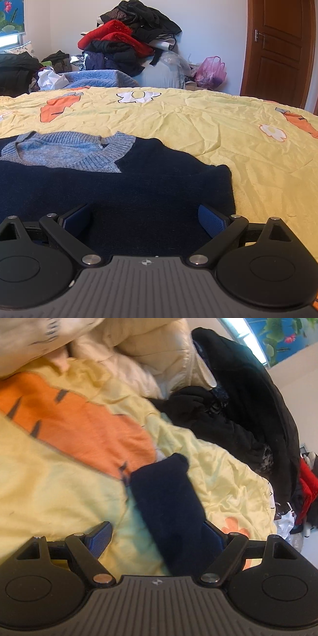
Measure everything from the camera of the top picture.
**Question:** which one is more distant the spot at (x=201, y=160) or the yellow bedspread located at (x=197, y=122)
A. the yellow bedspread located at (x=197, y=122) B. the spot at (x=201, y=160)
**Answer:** A.

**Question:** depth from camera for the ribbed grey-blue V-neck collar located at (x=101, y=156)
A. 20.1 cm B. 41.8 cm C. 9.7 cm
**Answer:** A.

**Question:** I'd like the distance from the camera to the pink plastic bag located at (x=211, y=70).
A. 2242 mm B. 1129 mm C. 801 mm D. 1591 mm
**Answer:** D.

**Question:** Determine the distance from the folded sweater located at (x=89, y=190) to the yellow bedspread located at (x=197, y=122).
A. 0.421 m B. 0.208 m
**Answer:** B.

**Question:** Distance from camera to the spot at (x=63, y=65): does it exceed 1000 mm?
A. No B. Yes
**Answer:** B.

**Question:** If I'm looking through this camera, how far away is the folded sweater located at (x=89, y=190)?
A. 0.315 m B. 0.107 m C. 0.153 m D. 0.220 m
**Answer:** C.

